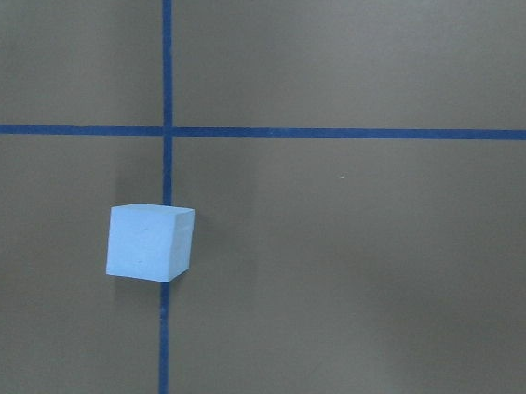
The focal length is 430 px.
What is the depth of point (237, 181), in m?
0.439
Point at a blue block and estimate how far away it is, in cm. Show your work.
Position in the image: (149, 235)
Edges: (109, 238), (190, 246)
Span in the image = √((190 - 109)² + (246 - 238)²) = 81 px
Physical span ≈ 7.7 cm
Distance from the camera = focal length · physical span / span in the image = 430 · 7.7 / 81 = 40.9 cm
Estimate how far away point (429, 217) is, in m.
0.421
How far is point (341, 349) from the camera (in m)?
0.426
